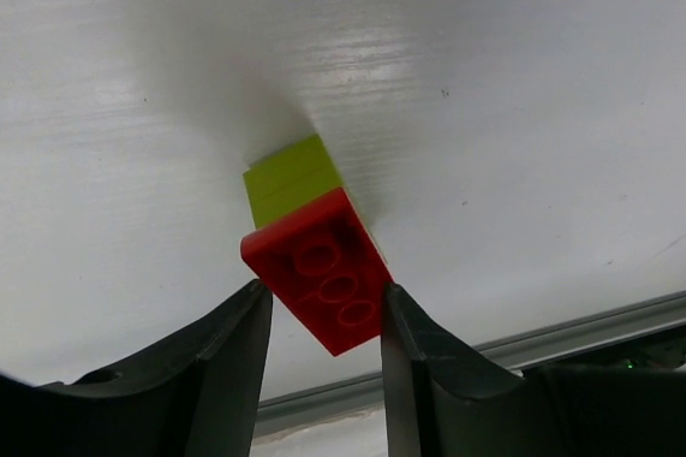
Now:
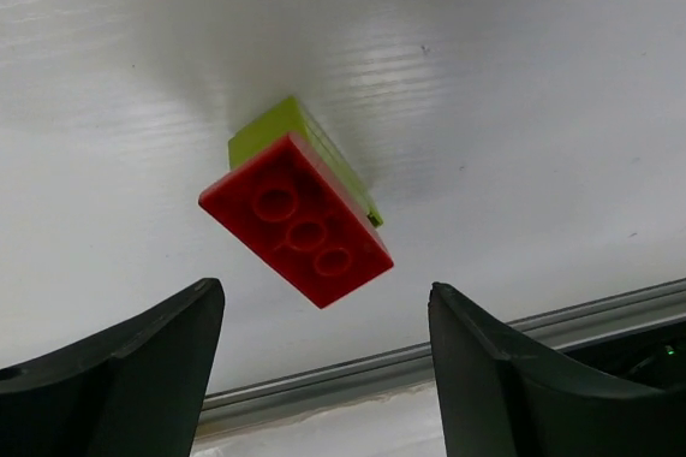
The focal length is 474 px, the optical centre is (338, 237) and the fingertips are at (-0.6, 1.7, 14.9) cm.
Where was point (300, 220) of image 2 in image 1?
[337, 274]
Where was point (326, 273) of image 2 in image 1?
[347, 323]
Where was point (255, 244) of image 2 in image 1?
[285, 295]
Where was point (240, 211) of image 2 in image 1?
[280, 264]
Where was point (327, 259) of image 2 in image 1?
[351, 310]
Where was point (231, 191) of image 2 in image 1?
[276, 247]
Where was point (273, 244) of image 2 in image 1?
[301, 295]
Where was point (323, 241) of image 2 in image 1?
[353, 294]
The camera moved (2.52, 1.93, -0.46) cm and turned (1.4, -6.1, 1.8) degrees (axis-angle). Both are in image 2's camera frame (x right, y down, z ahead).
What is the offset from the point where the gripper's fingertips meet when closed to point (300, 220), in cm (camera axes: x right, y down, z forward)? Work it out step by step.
In image 1: (337, 274)
Lens distortion: small
Without the rotation = (337, 274) rotated by (-1.4, 6.1, -1.8) degrees = (389, 285)
Shift in x = 389 - 300 = 89 px
Pixels from centre = 389 - 338 = 51 px
Depth = (focal length * move right - pixels from centre * move ahead) / shift = (474 * 2.52 - 51 * (-0.46)) / 89 = (1194.48 - (-23.46)) / 89 = 1217.94 / 89 = 13.7 cm
Right of the camera = (x - centre x) * depth / focal length = (300 - 338) * 13.7 / 474 = -1.1 cm
Down from the camera = (y - centre y) * depth / focal length = (220 - 237) * 13.7 / 474 = -0.5 cm
Offset = (right, down, depth) - fingertips = (-1.1, -0.5, 13.7) - (-0.6, 1.7, 14.9) = (-0.5, -2.2, -1.2) cm
Would closing now pinch that exact spot? no
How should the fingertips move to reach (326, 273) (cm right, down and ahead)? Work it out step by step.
In image 1: (347, 323)
Lens distortion: small
Without the rotation = (347, 323) rotated by (-1.4, 6.1, -1.8) degrees = (401, 335)
Shift in x = 401 - 326 = 75 px
Pixels from centre = 401 - 338 = 63 px
Depth = (focal length * move right - pixels from centre * move ahead) / shift = (474 * 2.52 - 63 * (-0.46)) / 75 = (1194.48 - (-28.98)) / 75 = 1223.46 / 75 = 16.3 cm
Right of the camera = (x - centre x) * depth / focal length = (326 - 338) * 16.3 / 474 = -0.4 cm
Down from the camera = (y - centre y) * depth / focal length = (273 - 237) * 16.3 / 474 = 1.2 cm
Offset = (right, down, depth) - fingertips = (-0.4, 1.2, 16.3) - (-0.6, 1.7, 14.9) = (0.2, -0.5, 1.4) cm
Would closing now pinch that exact spot? maybe
